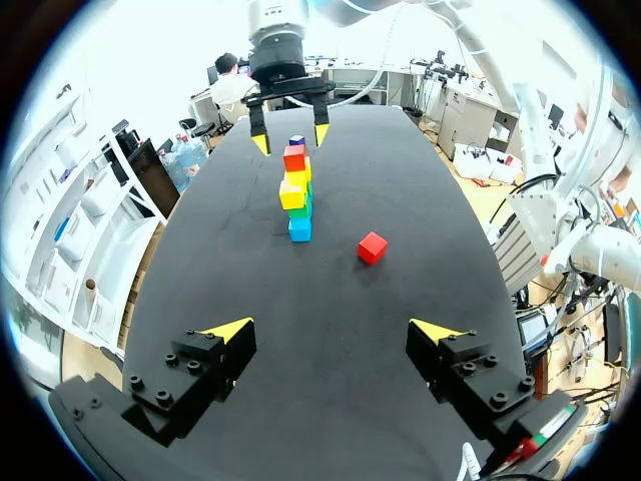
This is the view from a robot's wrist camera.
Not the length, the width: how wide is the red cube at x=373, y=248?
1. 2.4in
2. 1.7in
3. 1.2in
2
